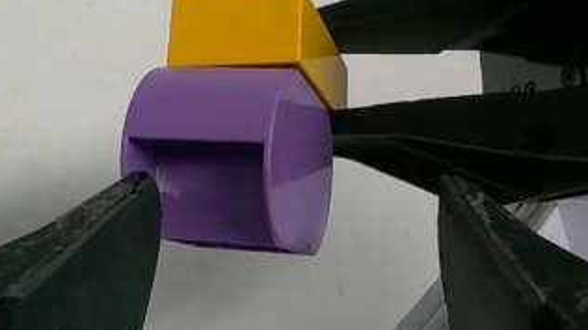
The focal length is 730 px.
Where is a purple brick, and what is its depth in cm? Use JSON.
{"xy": [233, 140], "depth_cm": 14.4}
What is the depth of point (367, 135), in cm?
20.0
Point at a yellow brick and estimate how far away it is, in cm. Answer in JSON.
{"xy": [226, 27], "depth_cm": 16.8}
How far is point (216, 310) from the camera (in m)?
0.405
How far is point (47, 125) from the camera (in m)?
0.341
